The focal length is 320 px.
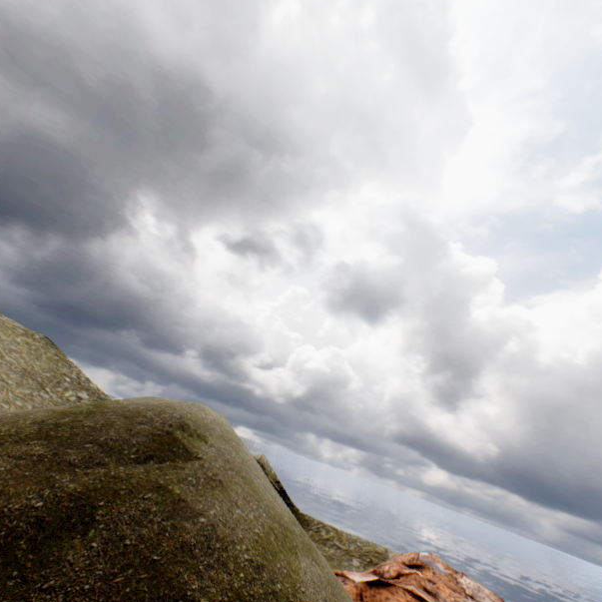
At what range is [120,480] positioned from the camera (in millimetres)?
6064

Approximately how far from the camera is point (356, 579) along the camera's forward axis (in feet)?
49.6

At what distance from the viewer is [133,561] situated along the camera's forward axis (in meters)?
4.79

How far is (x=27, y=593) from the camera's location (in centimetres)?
409

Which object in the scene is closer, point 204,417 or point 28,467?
point 28,467

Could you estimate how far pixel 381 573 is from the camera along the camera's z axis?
16.6m

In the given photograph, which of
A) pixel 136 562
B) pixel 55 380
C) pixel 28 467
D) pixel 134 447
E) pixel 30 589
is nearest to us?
pixel 30 589

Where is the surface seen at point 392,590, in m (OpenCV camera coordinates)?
(3.85, 12.27, 13.77)

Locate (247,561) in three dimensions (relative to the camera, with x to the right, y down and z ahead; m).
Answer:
(-0.96, 4.57, 5.65)

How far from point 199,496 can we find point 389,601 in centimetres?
1207

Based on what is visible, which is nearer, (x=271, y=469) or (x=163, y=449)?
(x=163, y=449)

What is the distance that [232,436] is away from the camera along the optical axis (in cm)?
1006

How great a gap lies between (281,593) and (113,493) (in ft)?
11.3

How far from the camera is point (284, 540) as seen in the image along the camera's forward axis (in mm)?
7010

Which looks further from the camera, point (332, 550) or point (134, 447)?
point (332, 550)

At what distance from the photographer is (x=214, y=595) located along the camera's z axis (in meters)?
4.85

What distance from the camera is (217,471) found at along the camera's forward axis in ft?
23.9

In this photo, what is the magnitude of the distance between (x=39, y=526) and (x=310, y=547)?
6073mm

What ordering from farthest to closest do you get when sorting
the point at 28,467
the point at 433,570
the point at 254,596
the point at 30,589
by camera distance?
the point at 433,570, the point at 28,467, the point at 254,596, the point at 30,589

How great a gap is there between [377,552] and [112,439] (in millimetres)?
25634

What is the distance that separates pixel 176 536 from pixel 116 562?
91cm

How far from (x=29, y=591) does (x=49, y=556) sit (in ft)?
1.50

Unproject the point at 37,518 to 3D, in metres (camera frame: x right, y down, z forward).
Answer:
(-4.15, 3.43, 5.00)
